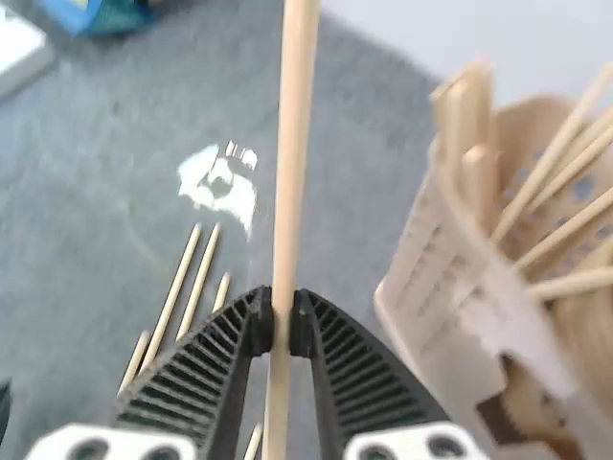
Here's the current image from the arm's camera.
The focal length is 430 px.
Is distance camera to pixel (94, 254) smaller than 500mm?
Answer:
Yes
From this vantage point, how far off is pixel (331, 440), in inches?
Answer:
Roughly 3.2in
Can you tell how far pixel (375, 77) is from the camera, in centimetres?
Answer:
Roughly 43.4cm
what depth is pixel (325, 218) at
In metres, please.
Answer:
Roughly 0.351m
